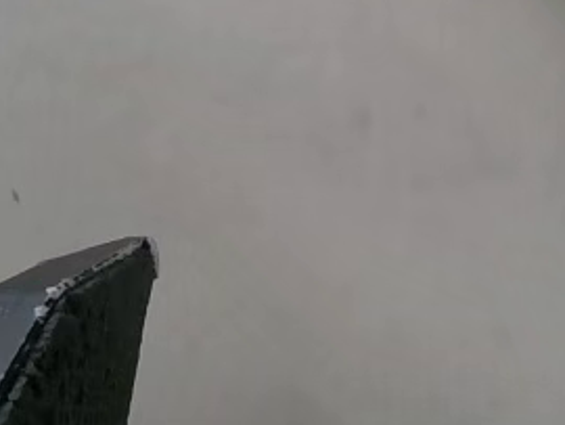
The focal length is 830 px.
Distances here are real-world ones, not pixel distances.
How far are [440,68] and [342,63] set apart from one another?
0.025m

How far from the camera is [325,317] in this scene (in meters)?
0.128

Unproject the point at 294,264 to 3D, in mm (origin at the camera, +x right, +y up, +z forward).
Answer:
(2, -8, 130)

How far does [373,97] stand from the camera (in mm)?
155

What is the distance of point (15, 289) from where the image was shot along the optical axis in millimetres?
77

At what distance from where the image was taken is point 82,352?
79 mm

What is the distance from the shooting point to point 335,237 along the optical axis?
0.449 ft

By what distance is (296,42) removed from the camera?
15.1 cm

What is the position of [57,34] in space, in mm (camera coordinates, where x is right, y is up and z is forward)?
(-34, 27, 129)

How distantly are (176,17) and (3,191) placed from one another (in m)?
0.044

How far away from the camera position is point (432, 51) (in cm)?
16.8

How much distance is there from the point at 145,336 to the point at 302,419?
1.00 inches

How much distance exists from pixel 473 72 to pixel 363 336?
70 millimetres

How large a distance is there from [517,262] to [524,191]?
0.017 m

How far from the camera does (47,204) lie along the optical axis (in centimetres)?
11.7

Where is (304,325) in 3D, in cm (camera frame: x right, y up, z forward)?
(0.4, -1.7, 12.6)

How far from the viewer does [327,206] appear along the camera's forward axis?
13.9 cm
